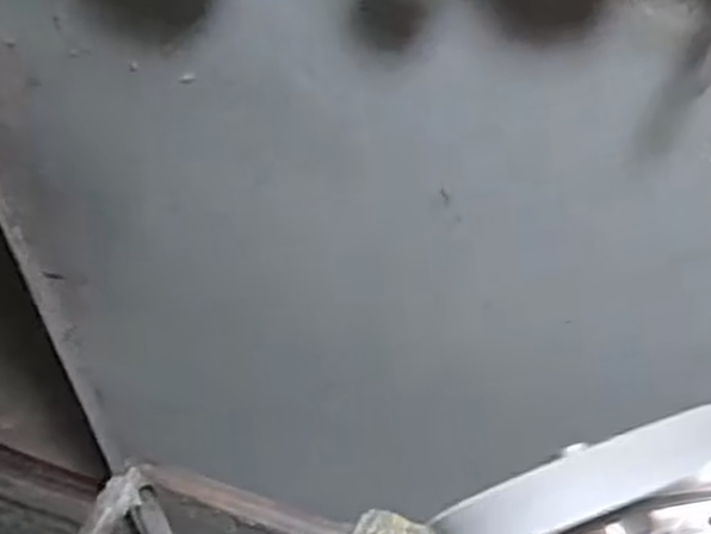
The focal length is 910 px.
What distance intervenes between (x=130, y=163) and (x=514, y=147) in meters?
0.35

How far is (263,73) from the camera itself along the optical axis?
0.69 m

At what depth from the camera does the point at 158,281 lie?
935 millimetres

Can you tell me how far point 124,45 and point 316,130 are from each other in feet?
0.52

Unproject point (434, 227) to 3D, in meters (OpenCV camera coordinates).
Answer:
(0.066, -0.032, 0.739)

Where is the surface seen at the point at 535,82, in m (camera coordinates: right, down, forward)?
(0.124, -0.126, 0.615)

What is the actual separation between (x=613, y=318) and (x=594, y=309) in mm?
18

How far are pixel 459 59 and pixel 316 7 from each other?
104 mm

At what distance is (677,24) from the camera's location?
0.54 metres

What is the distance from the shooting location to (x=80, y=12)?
0.71 metres

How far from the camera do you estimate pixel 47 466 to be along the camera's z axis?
1487 mm

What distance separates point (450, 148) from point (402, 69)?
7.4 cm

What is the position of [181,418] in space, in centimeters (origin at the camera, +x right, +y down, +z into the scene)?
(-18.6, 16.7, 103.0)

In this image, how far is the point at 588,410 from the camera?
31.03 inches

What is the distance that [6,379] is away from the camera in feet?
5.50

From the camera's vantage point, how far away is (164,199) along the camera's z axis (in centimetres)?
84.5

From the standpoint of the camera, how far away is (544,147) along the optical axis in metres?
0.65

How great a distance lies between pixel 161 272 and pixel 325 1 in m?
0.39
